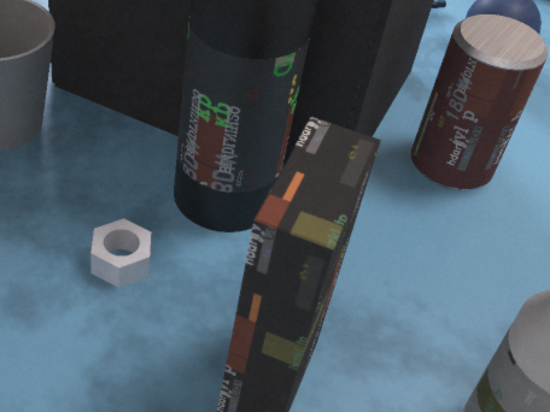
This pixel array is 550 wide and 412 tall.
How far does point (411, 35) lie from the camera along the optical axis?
673 millimetres

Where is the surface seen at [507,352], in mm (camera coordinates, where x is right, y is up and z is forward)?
(119, -76, 445)

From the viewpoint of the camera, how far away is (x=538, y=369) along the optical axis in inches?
16.66

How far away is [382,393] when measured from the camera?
51.7cm

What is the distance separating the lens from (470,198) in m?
0.66

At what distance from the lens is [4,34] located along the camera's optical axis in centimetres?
62.0

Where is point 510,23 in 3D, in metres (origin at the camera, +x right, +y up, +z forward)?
(0.168, 0.131, 0.612)

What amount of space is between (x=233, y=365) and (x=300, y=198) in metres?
0.11

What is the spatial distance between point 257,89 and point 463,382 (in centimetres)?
22.2

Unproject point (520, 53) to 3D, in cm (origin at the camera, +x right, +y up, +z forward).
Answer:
(16.7, 10.5, 58.5)

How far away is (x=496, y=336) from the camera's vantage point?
1.846 feet

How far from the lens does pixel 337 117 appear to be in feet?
1.92

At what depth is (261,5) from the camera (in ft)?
1.52

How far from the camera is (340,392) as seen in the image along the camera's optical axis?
1.680ft
